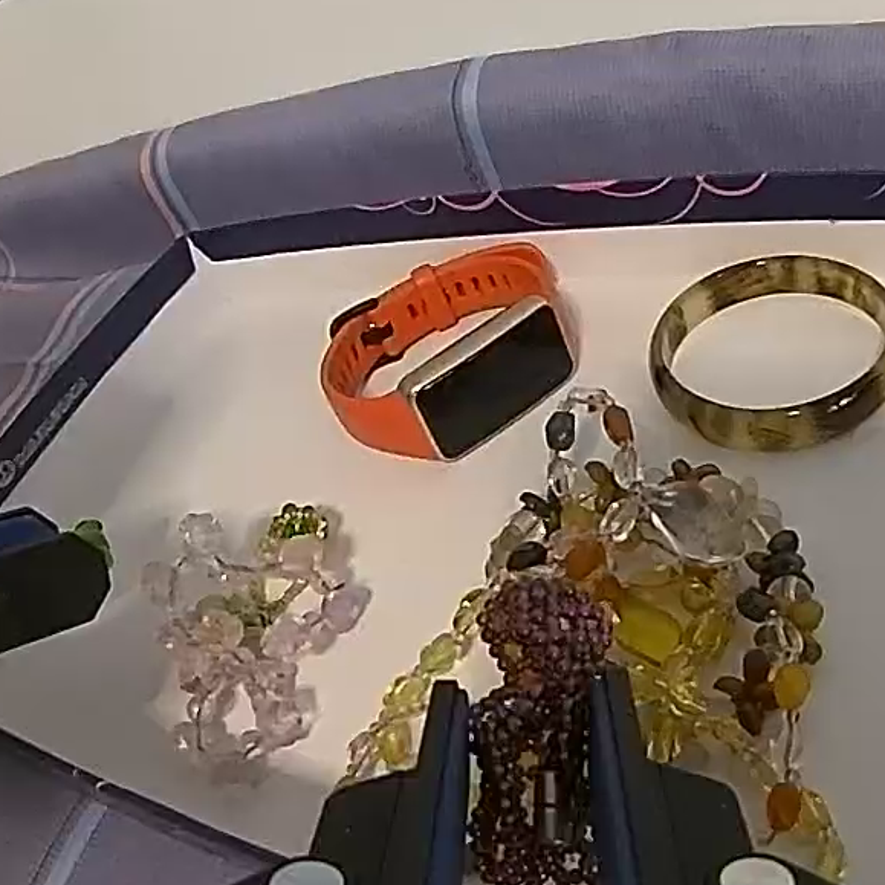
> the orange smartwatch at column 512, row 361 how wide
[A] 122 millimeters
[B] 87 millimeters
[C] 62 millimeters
[C] 62 millimeters
